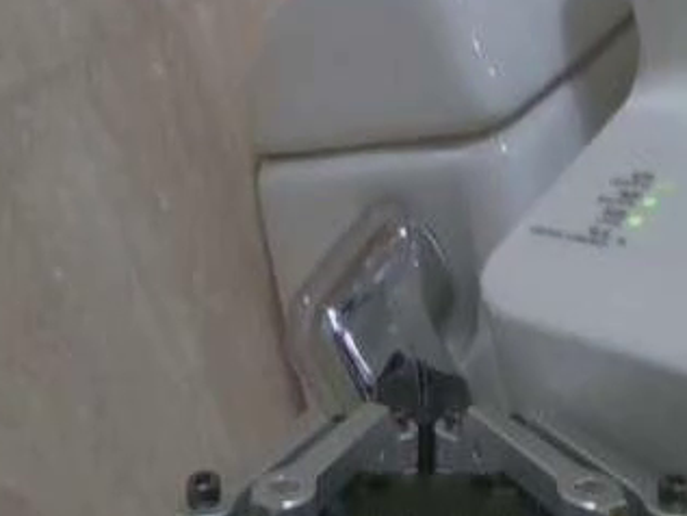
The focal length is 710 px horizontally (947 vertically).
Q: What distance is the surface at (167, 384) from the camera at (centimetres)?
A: 37.8 cm
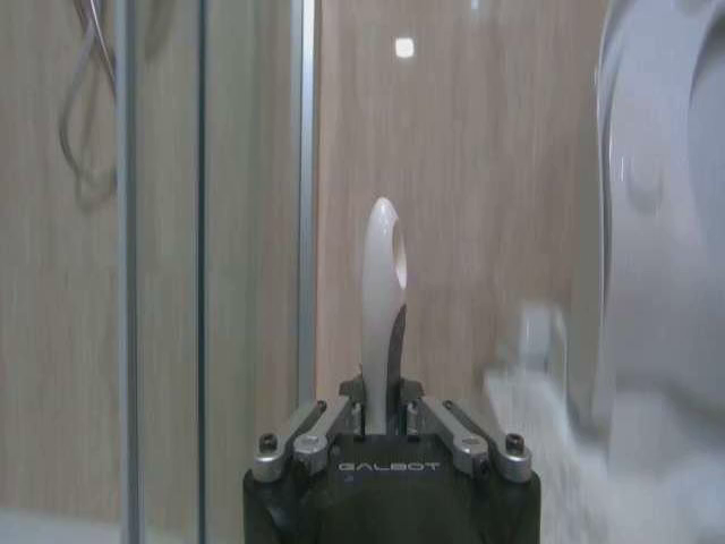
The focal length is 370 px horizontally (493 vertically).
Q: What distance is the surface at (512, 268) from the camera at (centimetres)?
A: 69.5 cm
